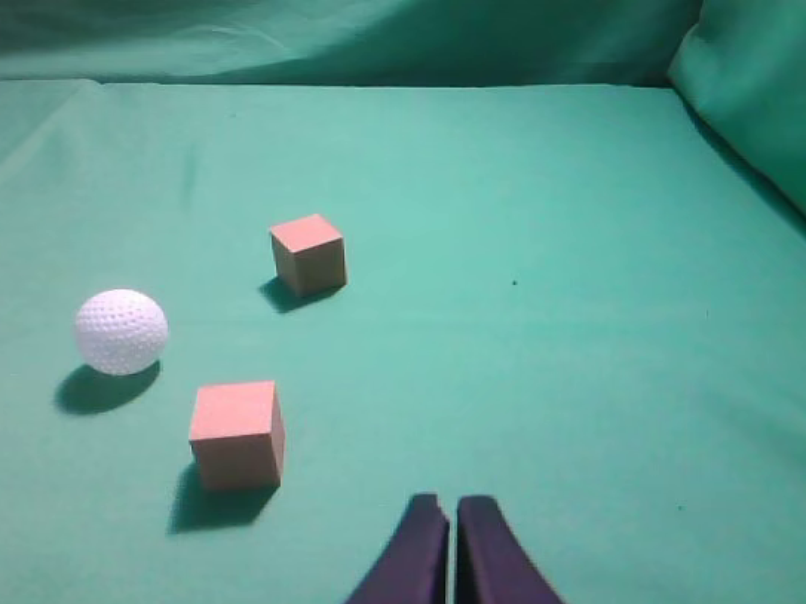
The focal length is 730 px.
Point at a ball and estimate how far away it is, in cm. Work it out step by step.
Position in the image: (120, 331)
Edges: (121, 288), (121, 374)
Apparent size = 374 - 288 = 86 px
True size ≈ 4.0 cm
Depth = focal length × true size / apparent size = 730 × 4.0 / 86 = 34.0 cm
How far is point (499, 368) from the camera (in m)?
0.36
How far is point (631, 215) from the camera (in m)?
0.48
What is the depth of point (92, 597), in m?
0.26
